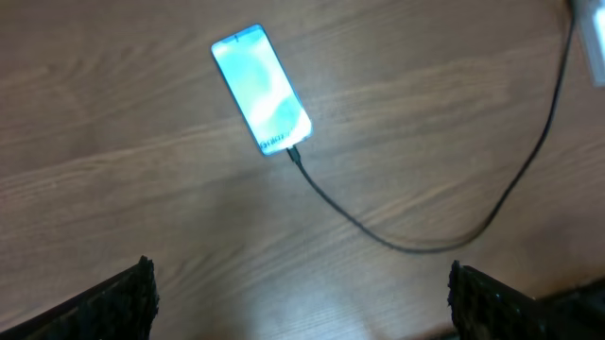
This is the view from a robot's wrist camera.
Question: Before I go further, how long is the phone at (267, 100)? Measure in meters. Reply in plain English.
Answer: Roughly 0.16 metres.

Question: Measure the width of the phone at (267, 100) from the image. Measure in meters. Reply in plain English.
Answer: Probably around 0.07 metres.

